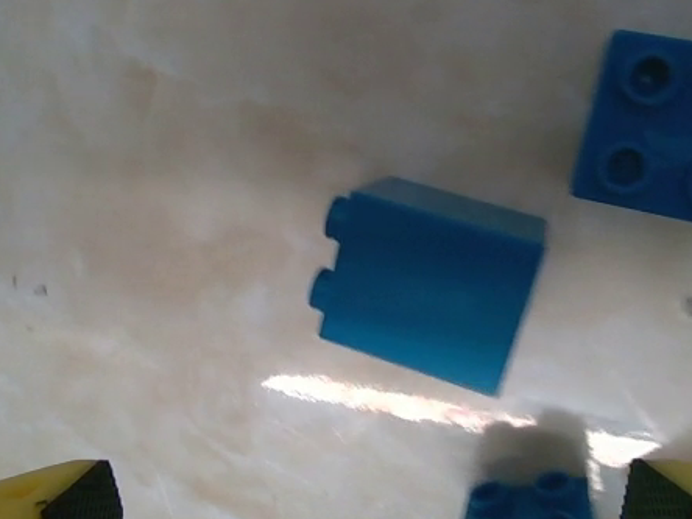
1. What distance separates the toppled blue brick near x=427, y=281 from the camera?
11.7 centimetres
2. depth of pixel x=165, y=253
17.1 centimetres
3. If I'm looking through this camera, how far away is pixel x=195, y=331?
17.4 centimetres
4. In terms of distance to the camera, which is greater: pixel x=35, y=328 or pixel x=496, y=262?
pixel x=35, y=328
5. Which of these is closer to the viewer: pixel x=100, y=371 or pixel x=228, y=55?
pixel x=228, y=55
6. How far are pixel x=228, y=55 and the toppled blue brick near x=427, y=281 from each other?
7.9 centimetres
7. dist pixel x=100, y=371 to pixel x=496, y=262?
13.1 centimetres
